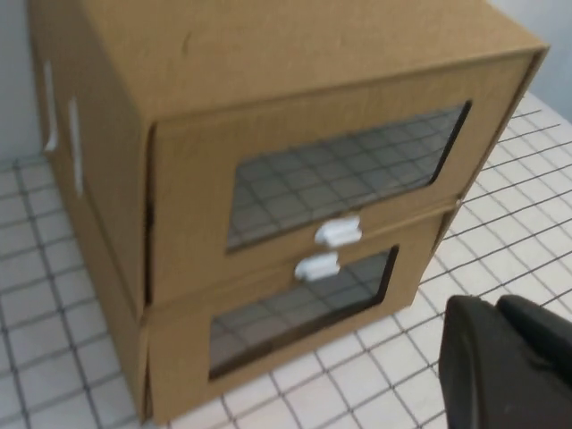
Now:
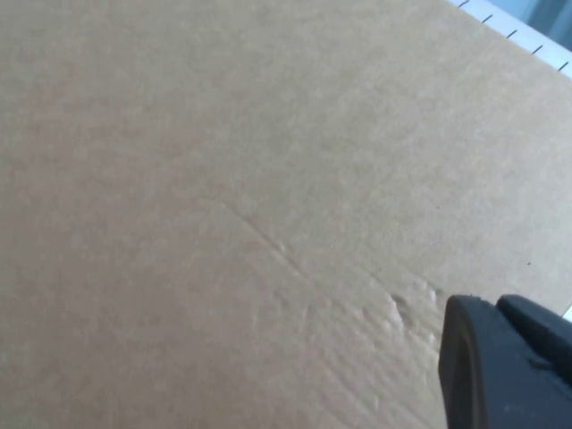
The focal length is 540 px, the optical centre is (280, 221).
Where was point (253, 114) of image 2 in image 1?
out of view
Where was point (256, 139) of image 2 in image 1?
out of view
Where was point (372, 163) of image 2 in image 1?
out of view
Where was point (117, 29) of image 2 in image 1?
out of view
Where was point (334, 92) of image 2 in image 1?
out of view
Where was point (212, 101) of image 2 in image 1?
out of view
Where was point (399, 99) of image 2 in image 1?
out of view
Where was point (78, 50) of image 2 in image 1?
out of view
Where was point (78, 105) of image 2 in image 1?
out of view
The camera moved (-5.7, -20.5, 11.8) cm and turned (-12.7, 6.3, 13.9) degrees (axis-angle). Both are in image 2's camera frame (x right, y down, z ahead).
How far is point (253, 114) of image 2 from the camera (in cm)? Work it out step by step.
Match in image 1: out of view, so can't triangulate
Estimated depth ≈ 20.8 cm
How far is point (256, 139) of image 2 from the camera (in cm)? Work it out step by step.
Match in image 1: out of view, so can't triangulate
Estimated depth ≈ 20.1 cm
